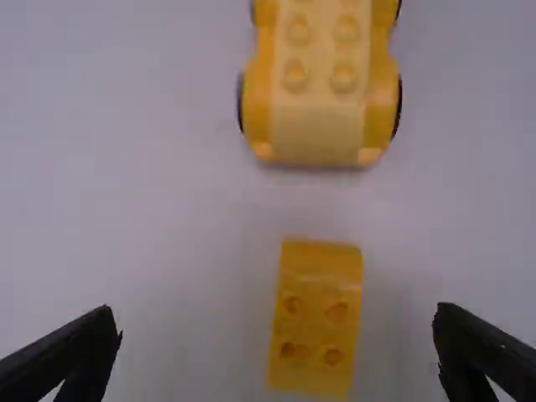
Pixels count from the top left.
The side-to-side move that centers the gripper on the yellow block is 0.6 in right.
